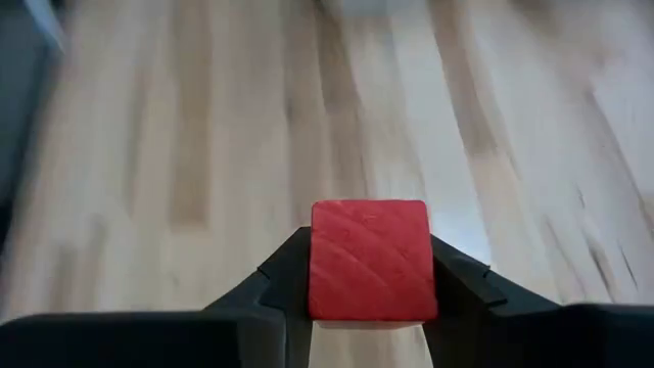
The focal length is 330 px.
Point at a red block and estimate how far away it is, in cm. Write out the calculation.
Pixel: (371, 266)
Edge pixels: (311, 261), (431, 261)
Size in the image = 431 - 311 = 120 px
Physical size: about 3.0 cm
Distance from the camera = focal length * physical size / size in the image = 330 * 3.0 / 120 = 8.2 cm
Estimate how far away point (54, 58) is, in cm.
45.9
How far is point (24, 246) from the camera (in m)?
0.362
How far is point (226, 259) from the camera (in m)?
0.321
